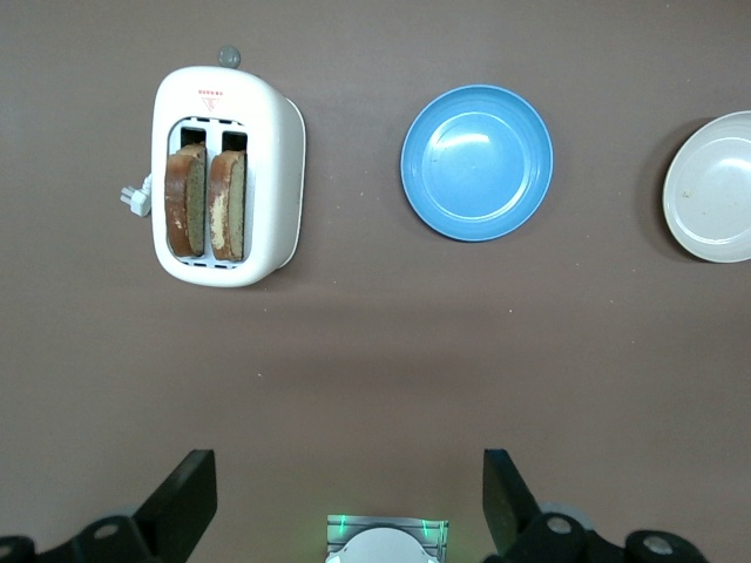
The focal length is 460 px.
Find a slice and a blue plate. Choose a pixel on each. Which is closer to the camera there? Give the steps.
Slice: pixel (185, 164), depth ≈ 41.4 cm
Blue plate: pixel (478, 147), depth ≈ 60.4 cm
Compare the depths: 41.4 < 60.4
Closer to the camera: slice
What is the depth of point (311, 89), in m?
0.594
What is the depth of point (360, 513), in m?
0.731
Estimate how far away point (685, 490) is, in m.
0.726
